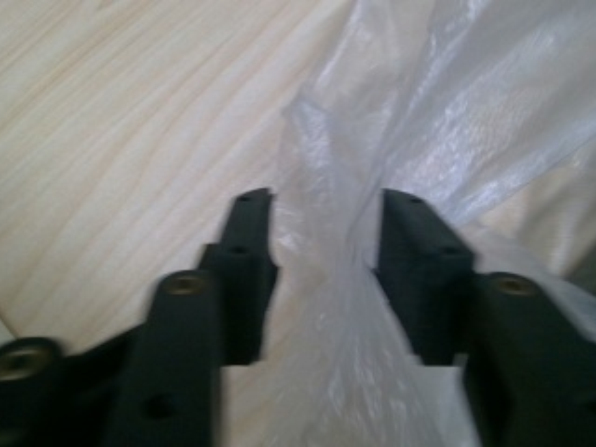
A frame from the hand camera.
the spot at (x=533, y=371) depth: 54 mm
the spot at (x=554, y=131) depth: 137 mm
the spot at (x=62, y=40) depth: 174 mm
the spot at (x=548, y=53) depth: 147 mm
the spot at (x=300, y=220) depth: 141 mm
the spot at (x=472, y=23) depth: 151 mm
